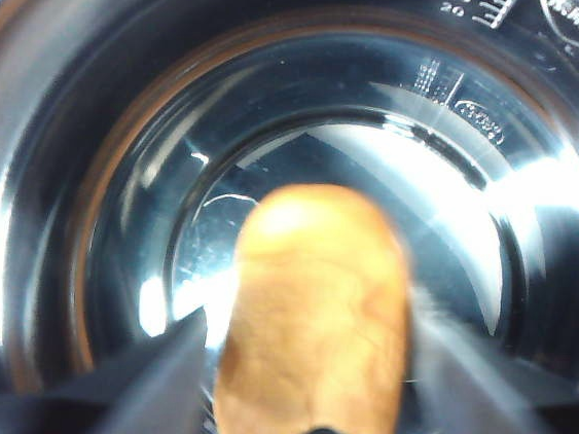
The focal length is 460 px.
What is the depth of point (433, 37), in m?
0.156
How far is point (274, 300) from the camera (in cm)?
12.4
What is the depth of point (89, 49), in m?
0.135
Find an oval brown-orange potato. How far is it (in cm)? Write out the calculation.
Pixel: (313, 359)
Opposite edges: (304, 433), (329, 185)
Size in the image = sqrt((329 - 304)^2 + (433 - 185)^2) = 249 px
Real size ≈ 6.8 cm
Depth = focal length * real size / size in the image = 460 * 6.8 / 249 = 12.6 cm
